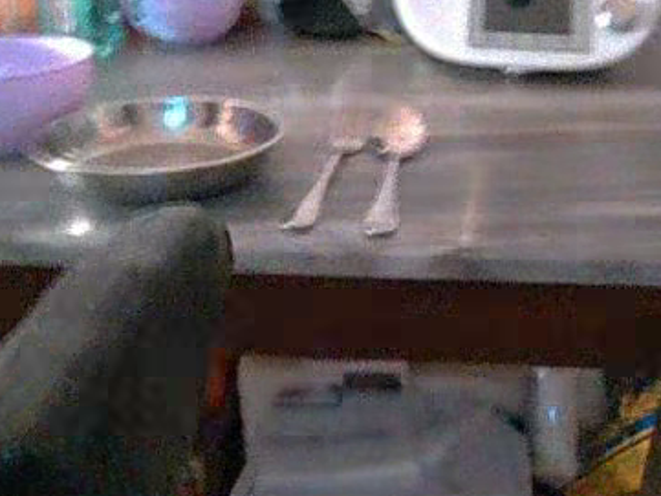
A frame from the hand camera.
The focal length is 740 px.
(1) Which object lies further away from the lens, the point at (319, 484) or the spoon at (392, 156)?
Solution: The point at (319, 484) is the farther one.
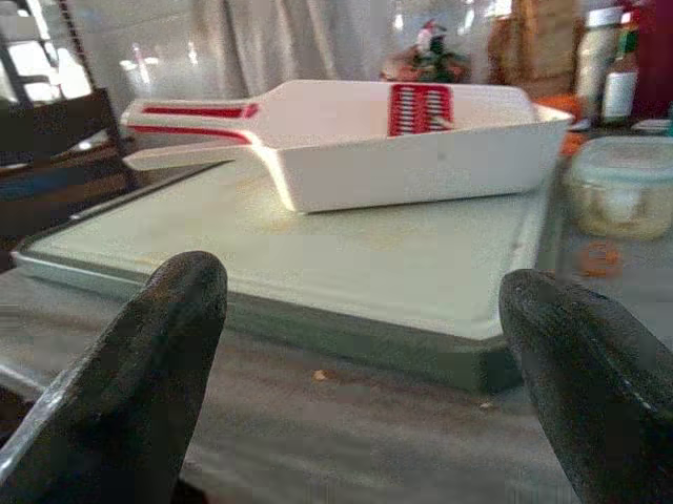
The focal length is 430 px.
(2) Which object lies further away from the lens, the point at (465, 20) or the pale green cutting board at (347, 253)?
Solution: The point at (465, 20) is the farther one.
